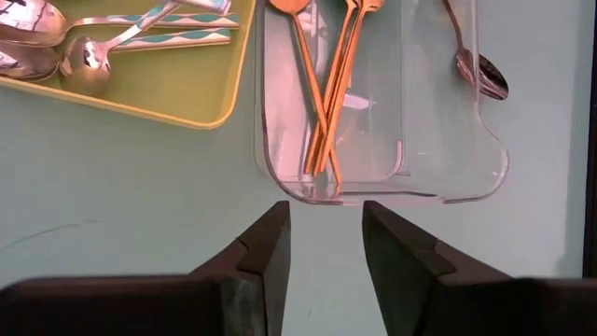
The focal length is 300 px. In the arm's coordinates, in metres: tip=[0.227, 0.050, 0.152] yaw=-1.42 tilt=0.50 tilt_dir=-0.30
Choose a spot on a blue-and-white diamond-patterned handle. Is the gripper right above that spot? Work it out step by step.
Blue-and-white diamond-patterned handle: pixel (215, 36)
Spot straight below the gripper: (265, 204)
Offset right in the image ≈ -0.045 m
Offset up in the image ≈ 0.133 m
Image right, in the arm's axes = (cos(yaw), sin(yaw)) = (cos(-1.42), sin(-1.42)) = (0.150, -0.989)
Image up, in the arm's axes = (-sin(yaw), cos(yaw)) = (0.989, 0.150)
Move = offset right · image right + offset up · image up = -0.045 · (0.150, -0.989) + 0.133 · (0.989, 0.150) = (0.125, 0.064) m
Goal = tip + move = (0.227, 0.050) + (0.125, 0.064) = (0.352, 0.114) m
Length of the move = √(0.125² + 0.064²) = 0.140 m
Lined up (within 0.02 m)? 0.140 ≥ 0.02, so no
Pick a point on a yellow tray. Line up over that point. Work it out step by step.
Yellow tray: pixel (173, 85)
Spot straight below the gripper: (265, 204)
Offset right in the image ≈ -0.078 m
Offset up in the image ≈ 0.095 m
Image right, in the arm's axes = (cos(yaw), sin(yaw)) = (cos(-1.42), sin(-1.42)) = (0.150, -0.989)
Image up, in the arm's axes = (-sin(yaw), cos(yaw)) = (0.989, 0.150)
Move = offset right · image right + offset up · image up = -0.078 · (0.150, -0.989) + 0.095 · (0.989, 0.150) = (0.082, 0.091) m
Goal = tip + move = (0.227, 0.050) + (0.082, 0.091) = (0.309, 0.141) m
Length of the move = √(0.082² + 0.091²) = 0.122 m
Lined up already (within 0.02 m)? 0.122 ≥ 0.02, so no
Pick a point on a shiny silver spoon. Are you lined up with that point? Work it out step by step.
Shiny silver spoon: pixel (494, 84)
Spot straight below the gripper: (265, 204)
Offset right in the image ≈ 0.249 m
Offset up in the image ≈ 0.129 m
Image right, in the arm's axes = (cos(yaw), sin(yaw)) = (cos(-1.42), sin(-1.42)) = (0.150, -0.989)
Image up, in the arm's axes = (-sin(yaw), cos(yaw)) = (0.989, 0.150)
Move = offset right · image right + offset up · image up = 0.249 · (0.150, -0.989) + 0.129 · (0.989, 0.150) = (0.165, -0.227) m
Goal = tip + move = (0.227, 0.050) + (0.165, -0.227) = (0.392, -0.177) m
Length of the move = √(0.165² + (-0.227)²) = 0.281 m
Lined up (within 0.02 m)? 0.281 ≥ 0.02, so no
